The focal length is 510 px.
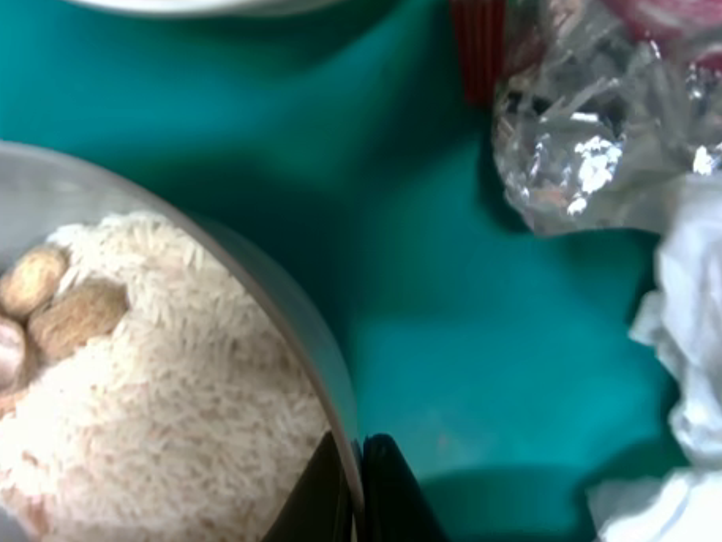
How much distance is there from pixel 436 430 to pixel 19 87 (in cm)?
13.4

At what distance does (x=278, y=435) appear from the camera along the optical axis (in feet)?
0.378

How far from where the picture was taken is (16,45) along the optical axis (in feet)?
0.401

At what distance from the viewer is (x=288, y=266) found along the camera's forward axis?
0.126 m

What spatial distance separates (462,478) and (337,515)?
7.6 centimetres

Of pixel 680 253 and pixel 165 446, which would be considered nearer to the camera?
pixel 680 253

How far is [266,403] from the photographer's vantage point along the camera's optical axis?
0.114 m

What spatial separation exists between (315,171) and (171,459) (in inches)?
2.94

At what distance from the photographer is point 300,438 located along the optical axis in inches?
4.50

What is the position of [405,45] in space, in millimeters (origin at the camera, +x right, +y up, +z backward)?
(10, 49, -112)

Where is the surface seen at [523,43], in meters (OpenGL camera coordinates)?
(0.030, 0.042, -0.096)

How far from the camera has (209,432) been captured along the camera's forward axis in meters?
0.116

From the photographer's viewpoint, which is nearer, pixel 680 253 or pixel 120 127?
pixel 680 253

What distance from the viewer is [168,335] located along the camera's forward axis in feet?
0.368

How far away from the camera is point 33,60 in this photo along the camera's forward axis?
123 millimetres

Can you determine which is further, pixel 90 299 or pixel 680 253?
pixel 90 299

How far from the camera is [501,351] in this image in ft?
0.404

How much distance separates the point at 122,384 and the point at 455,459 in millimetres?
82

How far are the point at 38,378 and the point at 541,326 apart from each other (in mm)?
117

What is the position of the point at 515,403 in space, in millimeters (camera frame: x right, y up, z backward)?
(38, -32, -125)

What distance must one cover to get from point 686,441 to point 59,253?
0.144m
